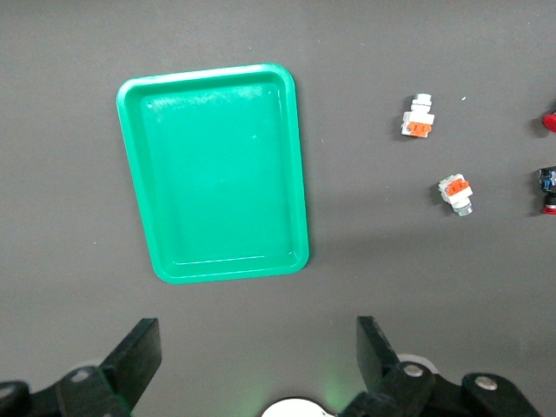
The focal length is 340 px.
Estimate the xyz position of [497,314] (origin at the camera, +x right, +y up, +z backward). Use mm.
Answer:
(406, -191, -624)

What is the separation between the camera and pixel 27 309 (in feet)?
2.026

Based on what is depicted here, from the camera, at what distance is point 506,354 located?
0.649 meters

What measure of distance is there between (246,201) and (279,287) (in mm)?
170

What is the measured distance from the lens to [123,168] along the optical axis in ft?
1.793

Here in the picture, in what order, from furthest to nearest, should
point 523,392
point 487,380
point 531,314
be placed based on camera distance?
1. point 523,392
2. point 531,314
3. point 487,380

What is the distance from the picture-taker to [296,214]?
0.540m

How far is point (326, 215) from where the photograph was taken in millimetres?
570

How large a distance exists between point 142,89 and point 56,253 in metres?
0.329

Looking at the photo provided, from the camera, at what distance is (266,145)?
53.6 centimetres

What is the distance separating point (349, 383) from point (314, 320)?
0.164 metres

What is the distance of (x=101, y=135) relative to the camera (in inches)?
20.94

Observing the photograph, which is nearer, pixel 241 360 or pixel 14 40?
pixel 14 40

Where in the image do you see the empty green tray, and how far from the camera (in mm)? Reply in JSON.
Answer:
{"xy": [213, 174], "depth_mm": 548}

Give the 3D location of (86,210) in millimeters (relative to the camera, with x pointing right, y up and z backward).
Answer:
(-328, 3, -566)

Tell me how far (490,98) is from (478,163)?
102 mm

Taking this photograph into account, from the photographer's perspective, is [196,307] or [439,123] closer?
[439,123]

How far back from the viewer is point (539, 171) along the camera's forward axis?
0.550 meters
